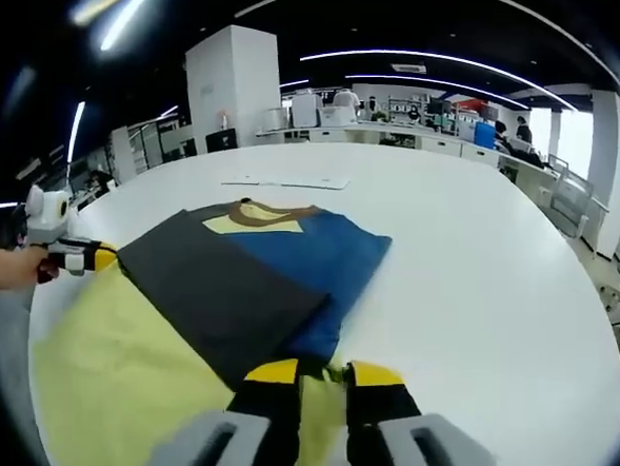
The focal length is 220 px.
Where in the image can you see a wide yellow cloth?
(119, 367)

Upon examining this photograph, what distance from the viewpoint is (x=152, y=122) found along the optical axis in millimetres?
4438

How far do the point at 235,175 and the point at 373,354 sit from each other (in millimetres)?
545

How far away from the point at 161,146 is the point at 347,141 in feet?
18.09

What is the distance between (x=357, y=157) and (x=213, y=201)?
0.43 metres

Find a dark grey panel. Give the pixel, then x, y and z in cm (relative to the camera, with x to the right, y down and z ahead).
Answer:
(235, 288), at (-6.2, 4.4, 17.2)

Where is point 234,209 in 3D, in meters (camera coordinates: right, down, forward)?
(-0.116, -0.038, 0.328)

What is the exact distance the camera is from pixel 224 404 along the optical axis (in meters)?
0.09

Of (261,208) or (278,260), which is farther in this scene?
(261,208)

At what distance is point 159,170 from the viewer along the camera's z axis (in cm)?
118.6

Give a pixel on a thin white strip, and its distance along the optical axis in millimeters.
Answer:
(287, 181), 438 millimeters

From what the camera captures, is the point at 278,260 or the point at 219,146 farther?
the point at 219,146

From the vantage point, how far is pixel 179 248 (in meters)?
0.24

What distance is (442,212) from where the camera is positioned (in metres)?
0.28

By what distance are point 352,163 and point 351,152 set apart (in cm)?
17.8

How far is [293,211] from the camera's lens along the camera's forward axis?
0.990 feet

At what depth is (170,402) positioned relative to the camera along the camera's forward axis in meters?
0.09

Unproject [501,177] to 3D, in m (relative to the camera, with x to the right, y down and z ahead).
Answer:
(0.601, -0.200, 0.497)

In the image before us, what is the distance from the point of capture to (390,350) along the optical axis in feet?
0.38
